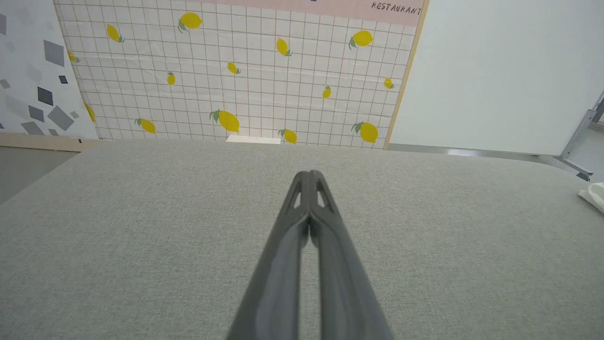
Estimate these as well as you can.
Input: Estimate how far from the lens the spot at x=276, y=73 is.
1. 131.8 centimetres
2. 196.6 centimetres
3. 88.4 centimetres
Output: 3
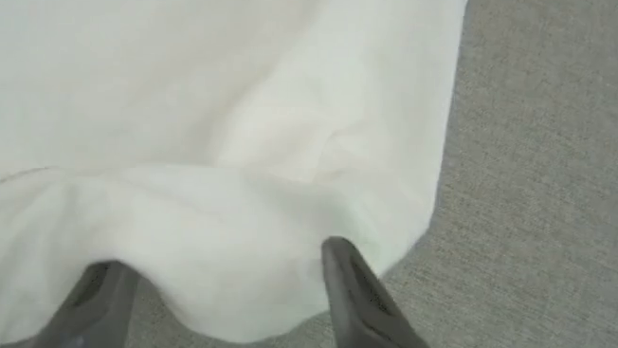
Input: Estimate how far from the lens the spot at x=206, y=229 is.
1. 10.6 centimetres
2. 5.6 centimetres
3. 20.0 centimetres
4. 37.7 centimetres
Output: 1
